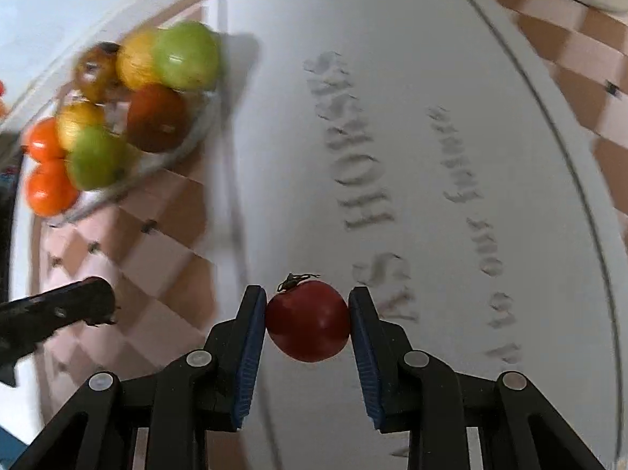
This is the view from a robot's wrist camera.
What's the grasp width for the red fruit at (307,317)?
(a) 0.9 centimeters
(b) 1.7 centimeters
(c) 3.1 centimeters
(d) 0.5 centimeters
c
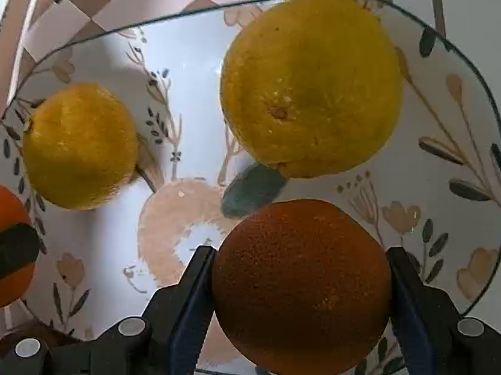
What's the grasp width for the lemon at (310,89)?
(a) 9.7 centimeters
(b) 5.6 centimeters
b
